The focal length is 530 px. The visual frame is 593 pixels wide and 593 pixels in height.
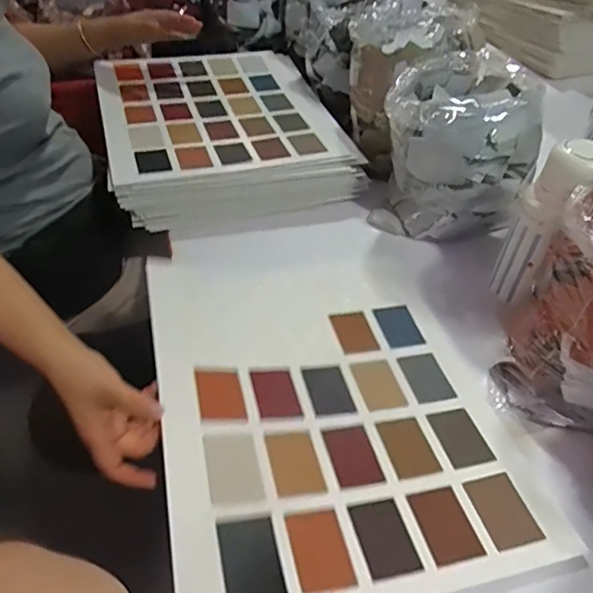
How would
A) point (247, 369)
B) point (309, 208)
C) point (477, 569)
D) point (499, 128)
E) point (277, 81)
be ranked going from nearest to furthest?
point (477, 569) < point (247, 369) < point (499, 128) < point (309, 208) < point (277, 81)

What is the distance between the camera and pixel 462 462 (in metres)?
0.534

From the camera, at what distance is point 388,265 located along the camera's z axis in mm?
774

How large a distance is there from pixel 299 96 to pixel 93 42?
1.457ft

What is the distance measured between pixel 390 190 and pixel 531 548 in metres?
0.548

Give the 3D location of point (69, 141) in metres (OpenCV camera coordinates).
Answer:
(-0.384, -0.262, 0.906)

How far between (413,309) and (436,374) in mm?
111

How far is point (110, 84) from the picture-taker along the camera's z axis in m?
1.014

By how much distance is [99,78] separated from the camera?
1032mm

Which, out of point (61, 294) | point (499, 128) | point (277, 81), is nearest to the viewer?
point (499, 128)

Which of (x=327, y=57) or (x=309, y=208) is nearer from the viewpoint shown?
(x=309, y=208)

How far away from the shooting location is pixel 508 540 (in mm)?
473

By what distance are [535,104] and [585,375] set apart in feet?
1.187

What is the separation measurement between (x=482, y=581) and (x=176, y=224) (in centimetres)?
58.6

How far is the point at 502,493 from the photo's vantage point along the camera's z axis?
20.13 inches

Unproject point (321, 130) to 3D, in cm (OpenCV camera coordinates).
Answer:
(4.2, -27.7, 89.1)

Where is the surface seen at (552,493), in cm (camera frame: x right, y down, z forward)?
(24.6, 19.0, 51.4)

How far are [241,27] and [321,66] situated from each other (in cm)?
28.4

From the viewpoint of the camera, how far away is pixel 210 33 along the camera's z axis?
1288 mm

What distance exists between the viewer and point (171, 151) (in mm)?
823

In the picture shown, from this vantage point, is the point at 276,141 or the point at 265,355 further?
the point at 276,141

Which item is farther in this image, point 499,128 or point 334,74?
point 334,74

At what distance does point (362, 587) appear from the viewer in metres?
0.427
